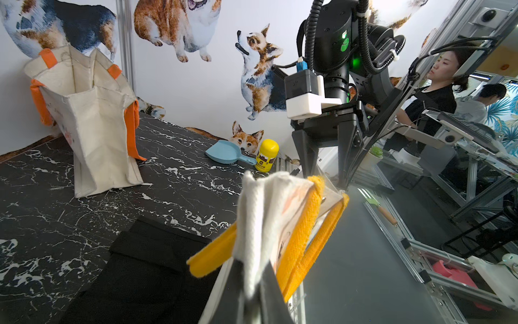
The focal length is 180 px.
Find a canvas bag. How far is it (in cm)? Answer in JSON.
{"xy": [83, 96], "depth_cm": 36.1}
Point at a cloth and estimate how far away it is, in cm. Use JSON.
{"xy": [144, 288], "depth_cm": 33.9}
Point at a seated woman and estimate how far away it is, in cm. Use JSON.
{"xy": [450, 60], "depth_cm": 106.6}
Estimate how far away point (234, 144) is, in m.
0.81
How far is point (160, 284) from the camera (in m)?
0.35
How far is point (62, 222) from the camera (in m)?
0.39
